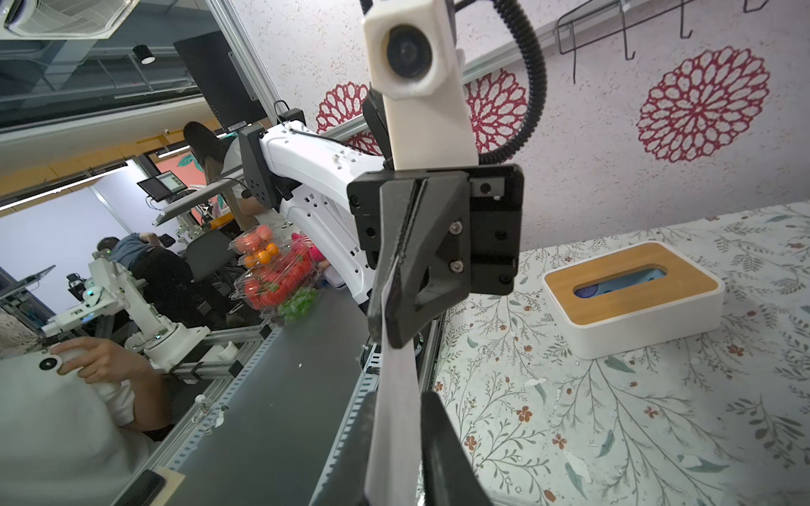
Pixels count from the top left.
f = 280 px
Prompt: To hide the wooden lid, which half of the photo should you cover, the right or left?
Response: right

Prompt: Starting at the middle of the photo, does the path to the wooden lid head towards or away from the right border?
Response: towards

